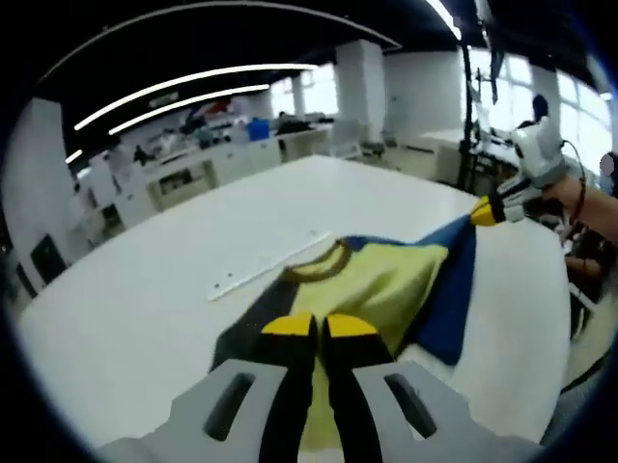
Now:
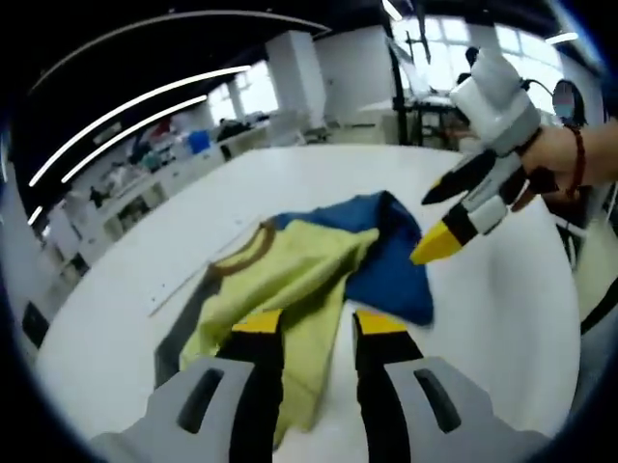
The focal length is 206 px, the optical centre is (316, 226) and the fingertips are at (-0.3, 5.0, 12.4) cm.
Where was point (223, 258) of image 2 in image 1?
[299, 264]
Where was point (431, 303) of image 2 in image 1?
[461, 346]
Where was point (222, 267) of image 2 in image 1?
[299, 274]
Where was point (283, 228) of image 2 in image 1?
[359, 249]
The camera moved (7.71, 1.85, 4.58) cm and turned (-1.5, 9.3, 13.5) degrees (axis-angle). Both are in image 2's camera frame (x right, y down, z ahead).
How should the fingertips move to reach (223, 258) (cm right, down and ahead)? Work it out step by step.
Match in image 1: (299, 264)
Lens distortion: too large to triangulate
Depth: about 30.8 cm
Right of the camera: about -15.1 cm
Down from the camera: about 5.1 cm
Offset = (right, down, depth) - fingertips = (-15.1, 5.1, 30.8) - (-0.3, 5.0, 12.4) = (-14.8, 0.1, 18.4) cm
Would closing now pinch that exact spot? no
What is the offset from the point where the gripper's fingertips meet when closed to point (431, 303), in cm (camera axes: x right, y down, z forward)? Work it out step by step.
Match in image 1: (461, 346)
Lens distortion: too large to triangulate
Depth: about 16.6 cm
Right of the camera: about 11.1 cm
Down from the camera: about 7.4 cm
Offset = (right, down, depth) - fingertips = (11.1, 7.4, 16.6) - (-0.3, 5.0, 12.4) = (11.4, 2.4, 4.2) cm
Would closing now pinch that exact spot? no
